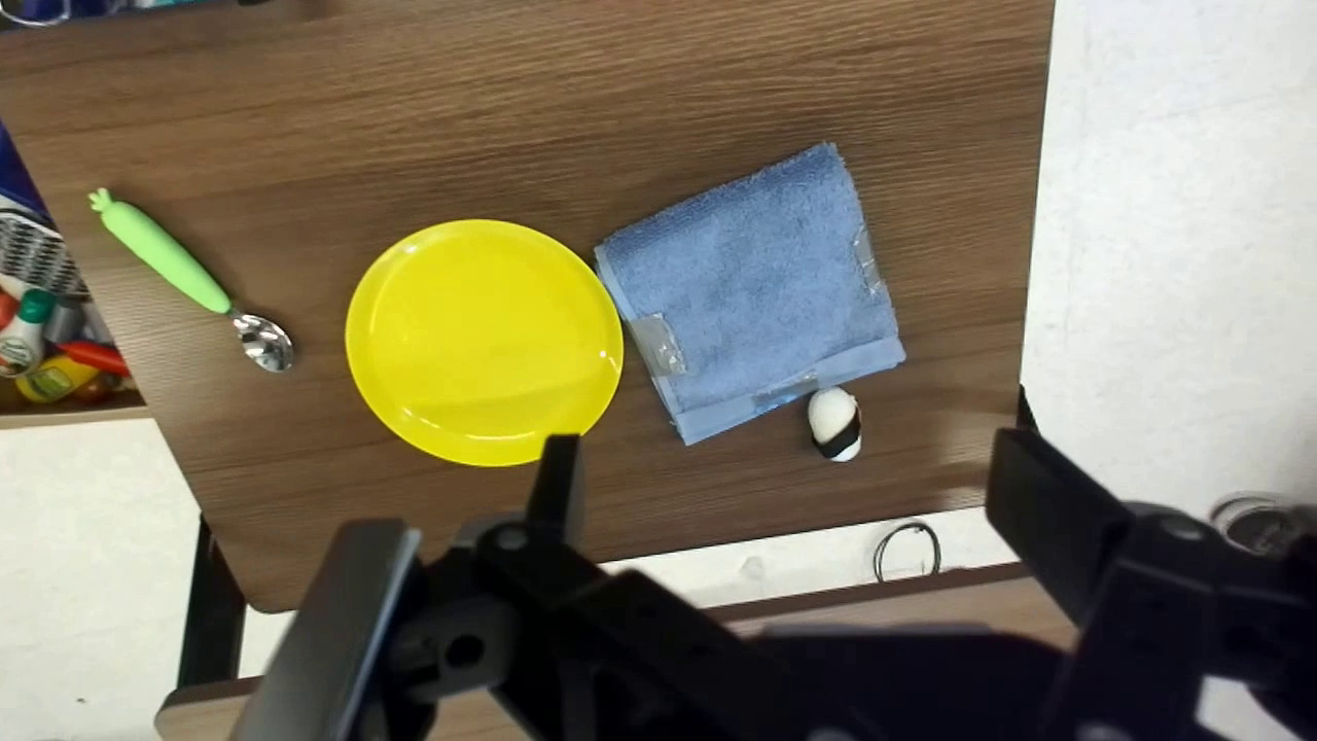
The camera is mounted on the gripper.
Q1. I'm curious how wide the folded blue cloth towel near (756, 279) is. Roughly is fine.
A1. Around 17 centimetres

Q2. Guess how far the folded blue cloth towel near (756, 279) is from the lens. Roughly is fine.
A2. Around 50 centimetres

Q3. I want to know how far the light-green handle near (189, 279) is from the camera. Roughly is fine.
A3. Around 47 centimetres

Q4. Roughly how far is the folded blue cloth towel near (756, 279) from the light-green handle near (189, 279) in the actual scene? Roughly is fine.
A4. Around 36 centimetres

